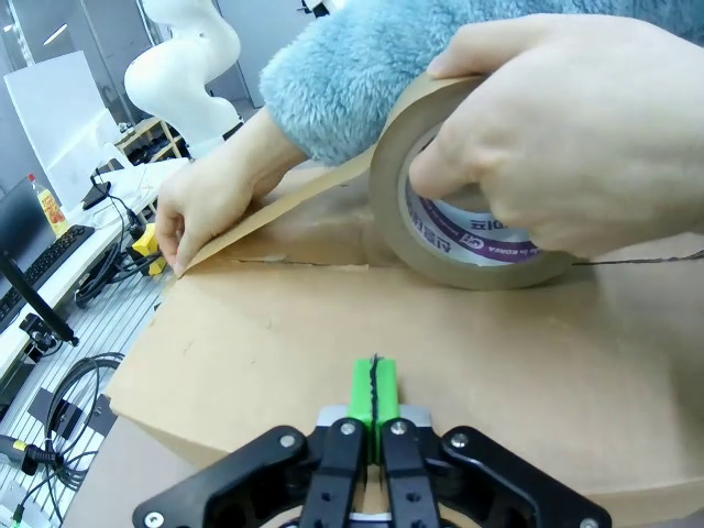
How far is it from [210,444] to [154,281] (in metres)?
0.654

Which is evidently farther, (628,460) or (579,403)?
(579,403)

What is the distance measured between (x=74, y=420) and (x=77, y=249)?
0.475 meters

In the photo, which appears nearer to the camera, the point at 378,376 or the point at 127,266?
the point at 378,376

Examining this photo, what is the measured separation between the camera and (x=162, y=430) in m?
0.173

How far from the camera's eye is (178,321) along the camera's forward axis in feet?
0.760

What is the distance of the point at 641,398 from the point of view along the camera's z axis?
126 millimetres

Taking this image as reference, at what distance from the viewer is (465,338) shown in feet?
0.577

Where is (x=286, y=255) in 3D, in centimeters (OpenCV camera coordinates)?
(-4.3, -1.3, 25.4)

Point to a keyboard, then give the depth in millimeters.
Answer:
(44, 259), 788 millimeters

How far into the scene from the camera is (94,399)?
0.499 m

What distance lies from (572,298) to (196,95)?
0.625 metres

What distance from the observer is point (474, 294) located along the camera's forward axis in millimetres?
196

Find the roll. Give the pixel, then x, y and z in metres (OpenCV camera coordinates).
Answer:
(462,248), at (0.054, -0.013, 0.189)

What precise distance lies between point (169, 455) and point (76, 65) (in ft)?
3.979

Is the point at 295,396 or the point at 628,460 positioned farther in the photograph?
the point at 295,396

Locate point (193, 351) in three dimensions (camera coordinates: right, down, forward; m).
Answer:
(-0.091, 0.044, 0.210)

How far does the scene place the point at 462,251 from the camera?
189 mm

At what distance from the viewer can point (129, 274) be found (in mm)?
696

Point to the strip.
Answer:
(290, 199)
